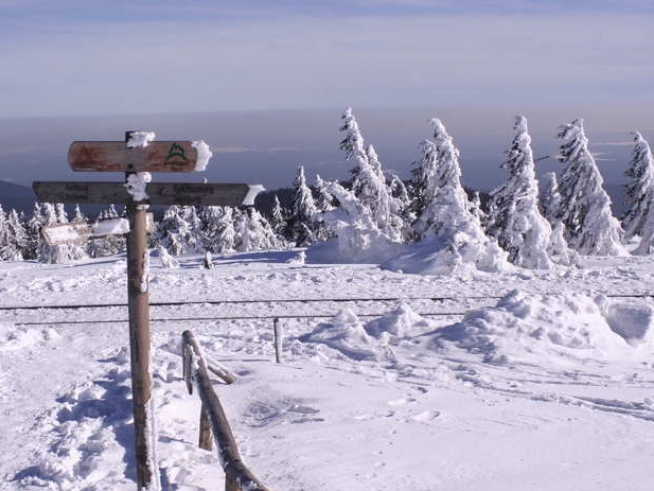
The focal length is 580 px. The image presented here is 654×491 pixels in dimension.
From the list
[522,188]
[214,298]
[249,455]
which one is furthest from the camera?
[522,188]

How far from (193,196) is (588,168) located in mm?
34593

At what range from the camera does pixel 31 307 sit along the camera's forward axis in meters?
16.1

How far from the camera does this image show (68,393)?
8.76 metres

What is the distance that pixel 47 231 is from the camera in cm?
487

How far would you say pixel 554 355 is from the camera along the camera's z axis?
36.2 ft

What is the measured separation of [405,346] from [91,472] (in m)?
7.16

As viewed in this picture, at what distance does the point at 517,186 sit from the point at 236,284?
1621 centimetres

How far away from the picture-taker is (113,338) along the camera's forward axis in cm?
1321

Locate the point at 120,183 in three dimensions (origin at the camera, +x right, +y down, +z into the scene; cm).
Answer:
(-182, -54, 506)

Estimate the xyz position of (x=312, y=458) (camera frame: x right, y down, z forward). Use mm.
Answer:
(-178, 2551, 6822)

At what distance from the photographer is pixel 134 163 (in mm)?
5048

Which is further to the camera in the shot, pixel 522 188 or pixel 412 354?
pixel 522 188

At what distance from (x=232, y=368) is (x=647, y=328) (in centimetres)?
846

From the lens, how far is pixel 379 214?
3631 centimetres

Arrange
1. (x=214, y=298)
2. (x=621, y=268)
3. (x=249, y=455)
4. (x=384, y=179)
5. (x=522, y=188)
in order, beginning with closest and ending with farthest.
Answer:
(x=249, y=455) → (x=214, y=298) → (x=621, y=268) → (x=522, y=188) → (x=384, y=179)

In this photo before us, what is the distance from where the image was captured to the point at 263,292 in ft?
61.8

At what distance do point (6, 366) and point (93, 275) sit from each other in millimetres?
10899

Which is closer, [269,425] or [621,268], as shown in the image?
[269,425]

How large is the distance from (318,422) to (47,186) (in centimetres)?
463

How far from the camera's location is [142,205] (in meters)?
5.15

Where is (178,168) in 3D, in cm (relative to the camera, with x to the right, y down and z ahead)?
(-129, -67, 502)
